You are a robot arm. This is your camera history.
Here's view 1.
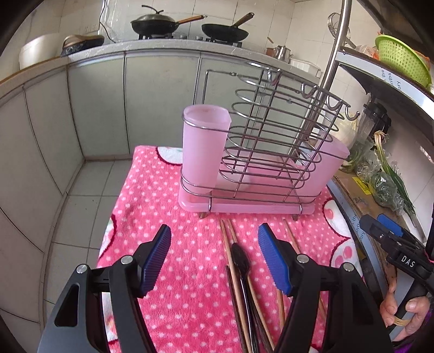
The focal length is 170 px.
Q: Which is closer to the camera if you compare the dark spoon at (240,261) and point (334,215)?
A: the dark spoon at (240,261)
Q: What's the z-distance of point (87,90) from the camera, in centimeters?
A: about 61 centimeters
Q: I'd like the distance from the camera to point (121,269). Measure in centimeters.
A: about 6 centimeters
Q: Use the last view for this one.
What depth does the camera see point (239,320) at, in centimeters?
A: about 17 centimeters
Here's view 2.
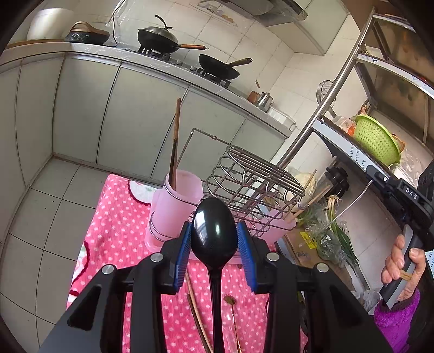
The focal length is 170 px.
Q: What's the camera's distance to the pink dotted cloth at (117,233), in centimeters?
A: about 28 centimeters
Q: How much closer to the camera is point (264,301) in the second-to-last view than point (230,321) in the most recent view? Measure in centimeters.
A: 6 centimeters
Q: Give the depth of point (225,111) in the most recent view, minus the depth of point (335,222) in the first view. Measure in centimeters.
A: 58 centimeters
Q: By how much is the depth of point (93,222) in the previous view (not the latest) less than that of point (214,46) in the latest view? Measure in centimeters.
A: 35 centimeters
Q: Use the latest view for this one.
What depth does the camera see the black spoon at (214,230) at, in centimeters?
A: about 11 centimeters
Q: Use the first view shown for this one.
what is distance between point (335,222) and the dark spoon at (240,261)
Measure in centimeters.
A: about 27 centimeters
